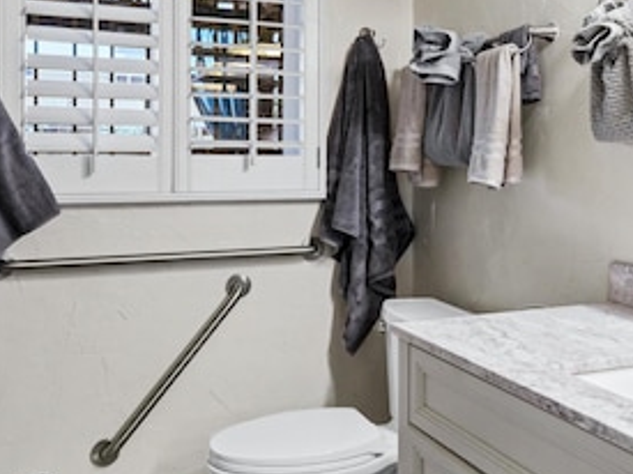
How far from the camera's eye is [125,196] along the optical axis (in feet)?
7.80

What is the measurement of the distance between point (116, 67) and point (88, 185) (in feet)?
1.14

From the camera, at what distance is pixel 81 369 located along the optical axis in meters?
2.44

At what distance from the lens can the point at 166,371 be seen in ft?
8.25

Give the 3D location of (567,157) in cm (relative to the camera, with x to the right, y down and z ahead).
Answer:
(63, -20, 193)

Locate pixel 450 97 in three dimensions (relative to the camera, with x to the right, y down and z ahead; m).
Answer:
(0.39, -0.40, 2.21)

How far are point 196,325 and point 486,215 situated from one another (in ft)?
3.15

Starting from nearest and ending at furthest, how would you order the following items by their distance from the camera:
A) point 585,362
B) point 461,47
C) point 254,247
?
point 585,362 < point 461,47 < point 254,247

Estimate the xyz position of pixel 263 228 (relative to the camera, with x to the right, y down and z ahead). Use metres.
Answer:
(-0.16, -0.03, 2.57)

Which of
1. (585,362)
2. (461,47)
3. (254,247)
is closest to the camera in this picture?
(585,362)

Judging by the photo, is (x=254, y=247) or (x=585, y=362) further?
(x=254, y=247)

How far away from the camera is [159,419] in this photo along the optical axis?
2.53 metres

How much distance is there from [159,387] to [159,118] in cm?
81

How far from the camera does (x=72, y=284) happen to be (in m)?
2.41

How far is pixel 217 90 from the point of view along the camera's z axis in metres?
2.44

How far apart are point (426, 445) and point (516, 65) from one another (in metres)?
0.98

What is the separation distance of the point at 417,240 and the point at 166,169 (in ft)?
2.92

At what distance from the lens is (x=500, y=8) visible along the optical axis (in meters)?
2.18

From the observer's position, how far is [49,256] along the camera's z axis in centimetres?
237

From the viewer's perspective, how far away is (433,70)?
2119mm

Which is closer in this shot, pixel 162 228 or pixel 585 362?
pixel 585 362

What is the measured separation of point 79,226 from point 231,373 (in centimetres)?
66

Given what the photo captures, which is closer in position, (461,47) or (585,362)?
(585,362)
